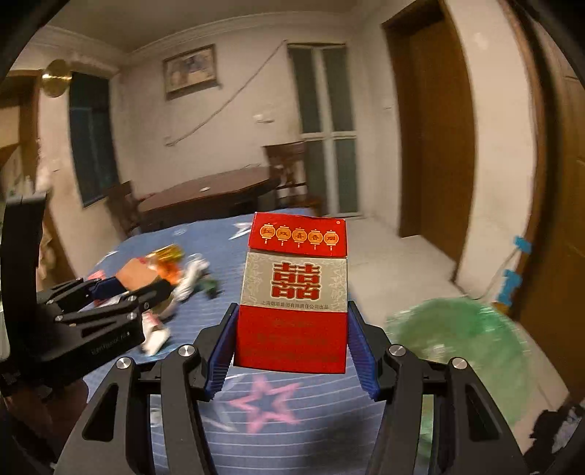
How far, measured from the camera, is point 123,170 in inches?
75.34

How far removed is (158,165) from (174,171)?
0.222 meters

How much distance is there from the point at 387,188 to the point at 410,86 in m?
1.117

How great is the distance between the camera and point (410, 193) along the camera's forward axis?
1.887 metres

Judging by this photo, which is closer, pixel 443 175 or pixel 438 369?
pixel 438 369

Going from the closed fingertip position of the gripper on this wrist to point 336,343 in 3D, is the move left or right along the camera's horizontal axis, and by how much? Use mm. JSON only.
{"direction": "right", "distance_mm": 20}

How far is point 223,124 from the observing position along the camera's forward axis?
198.8 centimetres

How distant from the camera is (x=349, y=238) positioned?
7.144 feet

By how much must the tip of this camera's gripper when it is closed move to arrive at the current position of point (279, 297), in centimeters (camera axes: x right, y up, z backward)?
(-0.7, 1.3, 2.3)

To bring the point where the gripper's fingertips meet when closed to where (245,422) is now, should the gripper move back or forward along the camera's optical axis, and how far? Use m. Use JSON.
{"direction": "forward", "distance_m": 0.045}

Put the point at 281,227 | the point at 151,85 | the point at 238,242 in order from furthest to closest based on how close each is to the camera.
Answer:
the point at 151,85 > the point at 238,242 > the point at 281,227

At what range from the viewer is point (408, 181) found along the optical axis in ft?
6.019

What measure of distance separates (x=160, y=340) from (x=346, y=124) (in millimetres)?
2578

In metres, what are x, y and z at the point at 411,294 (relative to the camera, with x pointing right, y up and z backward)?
(0.808, -0.310, -1.350)

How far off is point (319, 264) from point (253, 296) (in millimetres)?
36

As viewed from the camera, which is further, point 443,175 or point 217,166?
point 217,166

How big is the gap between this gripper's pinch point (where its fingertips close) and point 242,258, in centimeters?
38.0

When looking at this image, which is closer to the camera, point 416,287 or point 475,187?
point 475,187

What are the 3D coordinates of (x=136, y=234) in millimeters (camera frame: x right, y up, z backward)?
(-1554, 146, -1862)

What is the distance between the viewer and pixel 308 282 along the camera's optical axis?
0.357 feet

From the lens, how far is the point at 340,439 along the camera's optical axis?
14.8 cm

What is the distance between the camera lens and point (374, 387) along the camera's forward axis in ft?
0.197

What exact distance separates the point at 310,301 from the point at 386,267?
5.695 feet

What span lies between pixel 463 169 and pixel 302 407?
70.96 inches

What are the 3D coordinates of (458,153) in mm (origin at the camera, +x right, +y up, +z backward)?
(1257, 723, -1236)

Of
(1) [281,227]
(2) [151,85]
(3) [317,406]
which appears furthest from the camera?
(2) [151,85]

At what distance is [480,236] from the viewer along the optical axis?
1.011 metres
